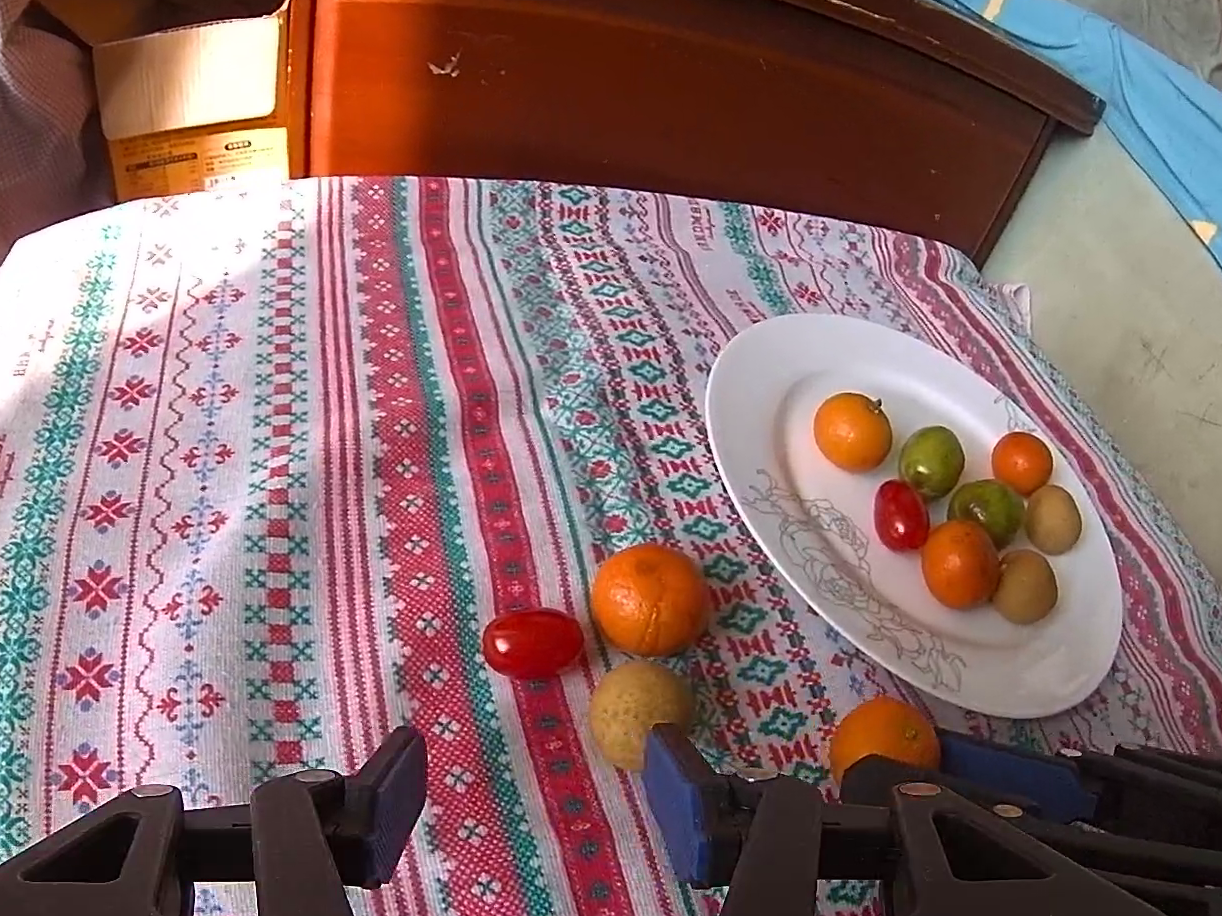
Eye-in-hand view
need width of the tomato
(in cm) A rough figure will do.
Around 2 centimetres
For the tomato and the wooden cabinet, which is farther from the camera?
The wooden cabinet
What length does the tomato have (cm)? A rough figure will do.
Around 3 centimetres
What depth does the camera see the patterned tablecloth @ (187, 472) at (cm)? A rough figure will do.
Around 22 centimetres
